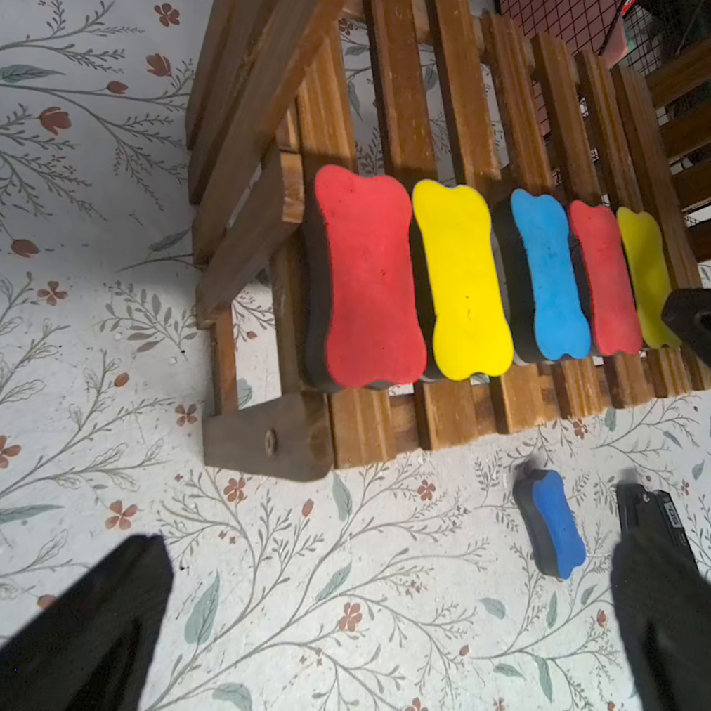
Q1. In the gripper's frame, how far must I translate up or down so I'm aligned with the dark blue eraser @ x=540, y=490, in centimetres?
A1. Shift 19.8 cm down.

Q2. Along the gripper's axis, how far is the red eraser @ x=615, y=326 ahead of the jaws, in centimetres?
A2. Around 12.0 cm to go.

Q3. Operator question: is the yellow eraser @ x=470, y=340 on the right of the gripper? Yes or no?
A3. Yes.

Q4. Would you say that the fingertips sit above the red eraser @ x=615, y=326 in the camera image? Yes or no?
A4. No.

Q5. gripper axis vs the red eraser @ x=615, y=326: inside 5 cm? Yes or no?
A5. No.

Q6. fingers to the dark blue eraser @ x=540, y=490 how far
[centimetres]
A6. I estimate 29.9 cm.

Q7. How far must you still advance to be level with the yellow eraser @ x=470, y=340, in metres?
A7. Around 0.081 m to go.

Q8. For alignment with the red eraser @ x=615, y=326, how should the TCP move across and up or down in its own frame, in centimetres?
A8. Move 10.5 cm right and 2.1 cm down.

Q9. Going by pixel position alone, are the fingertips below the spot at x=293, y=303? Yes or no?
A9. Yes.

